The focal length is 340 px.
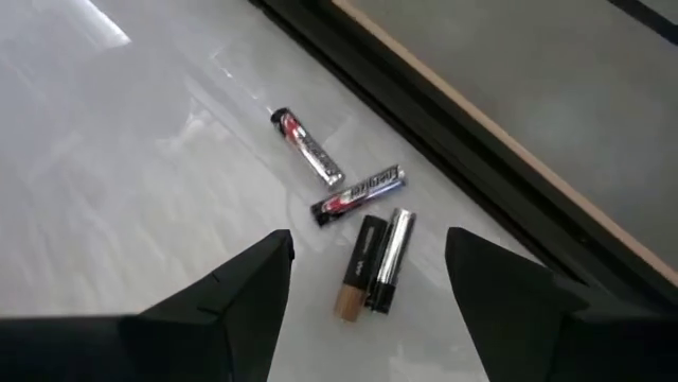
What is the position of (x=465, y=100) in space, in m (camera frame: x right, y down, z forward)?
(0.063, -0.044, 0.168)

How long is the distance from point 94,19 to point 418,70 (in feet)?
0.57

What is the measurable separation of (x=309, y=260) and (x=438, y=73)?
114 millimetres

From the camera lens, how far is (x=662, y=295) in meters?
0.13

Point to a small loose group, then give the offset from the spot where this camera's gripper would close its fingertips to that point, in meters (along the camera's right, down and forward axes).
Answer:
(363, 255), offset (0.000, 0.009, 0.035)

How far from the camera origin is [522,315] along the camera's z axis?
70mm

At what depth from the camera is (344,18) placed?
0.16m

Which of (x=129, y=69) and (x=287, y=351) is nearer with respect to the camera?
(x=287, y=351)

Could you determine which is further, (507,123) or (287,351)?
(507,123)

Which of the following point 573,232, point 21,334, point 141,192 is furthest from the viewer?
point 141,192

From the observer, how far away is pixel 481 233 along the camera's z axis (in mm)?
152

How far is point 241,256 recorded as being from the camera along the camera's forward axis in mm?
83

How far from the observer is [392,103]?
156mm

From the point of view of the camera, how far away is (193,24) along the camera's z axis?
0.18m

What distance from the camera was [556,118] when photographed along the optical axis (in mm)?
168

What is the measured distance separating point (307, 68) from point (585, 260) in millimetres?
151

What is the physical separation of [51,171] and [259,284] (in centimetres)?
15.3

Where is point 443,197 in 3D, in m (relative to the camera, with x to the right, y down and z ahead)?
(0.048, 0.004, 0.156)
